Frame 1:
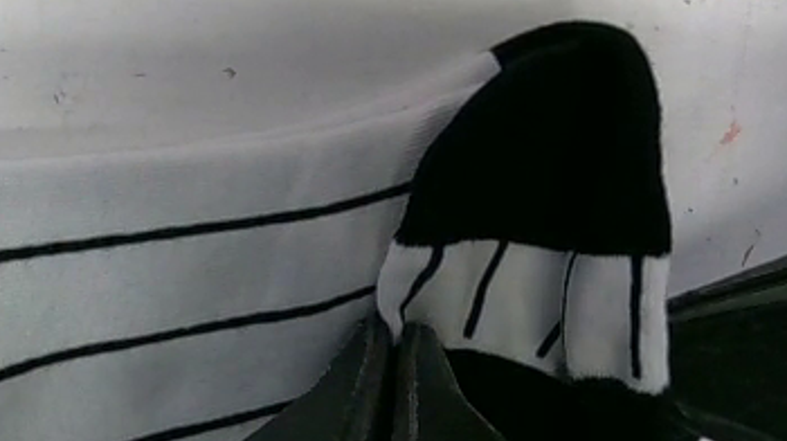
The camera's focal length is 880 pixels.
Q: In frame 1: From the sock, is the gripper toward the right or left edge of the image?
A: Left.
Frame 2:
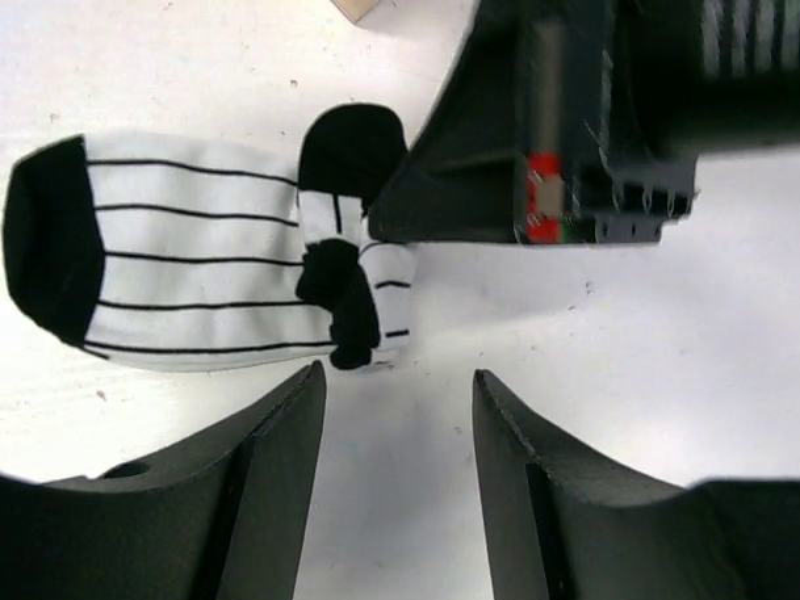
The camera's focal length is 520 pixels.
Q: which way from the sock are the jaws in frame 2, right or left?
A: Right.
